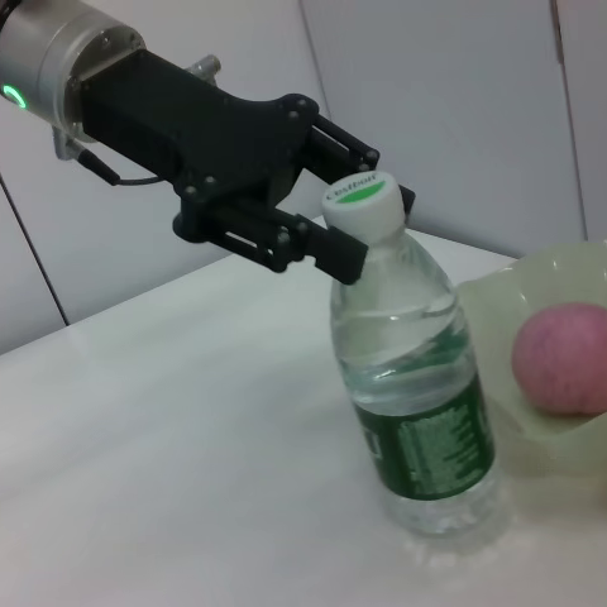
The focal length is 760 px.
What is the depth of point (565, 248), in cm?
50.2
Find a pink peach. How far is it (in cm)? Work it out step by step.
Location: (576, 358)
Edge pixels: (576, 302), (576, 414)
Size in the image = 414 - 302 = 112 px
True size ≈ 6.0 cm
Depth = focal length * true size / size in the image = 760 * 6.0 / 112 = 40.7 cm
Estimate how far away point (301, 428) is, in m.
0.51
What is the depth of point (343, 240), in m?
0.31
